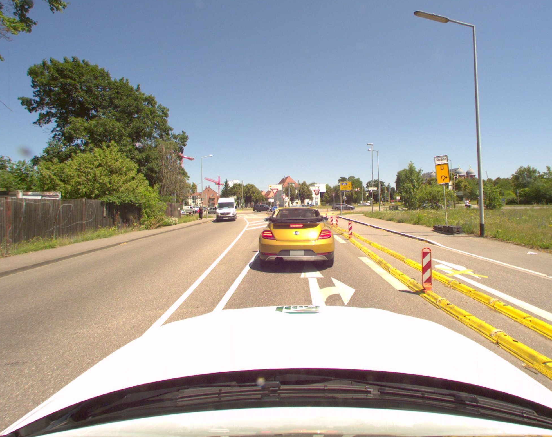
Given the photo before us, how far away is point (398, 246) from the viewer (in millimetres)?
9314

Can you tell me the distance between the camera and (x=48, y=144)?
920 inches

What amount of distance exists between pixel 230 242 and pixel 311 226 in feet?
20.3

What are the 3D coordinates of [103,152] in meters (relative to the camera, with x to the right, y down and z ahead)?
(-12.55, -4.81, 20.66)

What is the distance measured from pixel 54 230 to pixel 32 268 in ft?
16.1

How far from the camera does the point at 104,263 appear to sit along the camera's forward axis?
8677mm

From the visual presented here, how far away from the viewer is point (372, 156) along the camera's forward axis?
3029 centimetres

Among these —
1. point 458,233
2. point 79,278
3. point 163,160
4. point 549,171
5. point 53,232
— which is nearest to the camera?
point 79,278

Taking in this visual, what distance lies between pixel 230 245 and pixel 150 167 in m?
19.7

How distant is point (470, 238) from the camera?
1012 centimetres

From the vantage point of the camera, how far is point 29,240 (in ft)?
37.2

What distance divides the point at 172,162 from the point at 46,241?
1874 centimetres

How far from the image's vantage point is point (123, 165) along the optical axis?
22.2m

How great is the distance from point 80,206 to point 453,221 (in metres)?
19.2

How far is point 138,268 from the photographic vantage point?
24.8 ft

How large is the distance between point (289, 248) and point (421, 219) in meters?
13.4

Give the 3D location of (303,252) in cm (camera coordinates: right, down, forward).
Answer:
(64, 74, 604)

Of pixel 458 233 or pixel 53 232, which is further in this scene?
pixel 53 232

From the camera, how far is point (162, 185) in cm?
2841

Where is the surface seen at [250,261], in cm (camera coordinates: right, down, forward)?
(-65, 112, 744)

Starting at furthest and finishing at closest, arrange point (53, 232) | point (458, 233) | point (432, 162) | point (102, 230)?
point (102, 230) → point (432, 162) → point (53, 232) → point (458, 233)

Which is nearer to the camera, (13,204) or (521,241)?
(521,241)

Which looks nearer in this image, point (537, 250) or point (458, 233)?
point (537, 250)
